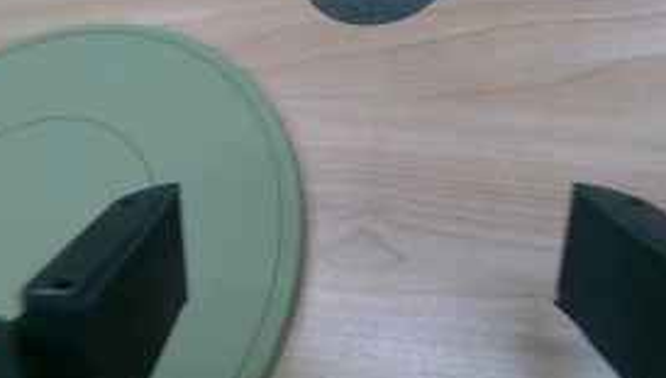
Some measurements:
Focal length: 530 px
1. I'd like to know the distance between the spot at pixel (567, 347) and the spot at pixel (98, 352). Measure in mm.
100 mm
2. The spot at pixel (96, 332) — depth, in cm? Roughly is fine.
6 cm
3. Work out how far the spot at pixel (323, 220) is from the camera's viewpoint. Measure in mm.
142 mm
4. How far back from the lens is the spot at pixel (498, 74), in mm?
153 mm
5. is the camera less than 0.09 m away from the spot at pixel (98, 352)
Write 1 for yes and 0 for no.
1
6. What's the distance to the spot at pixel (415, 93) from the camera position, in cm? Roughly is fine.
15 cm
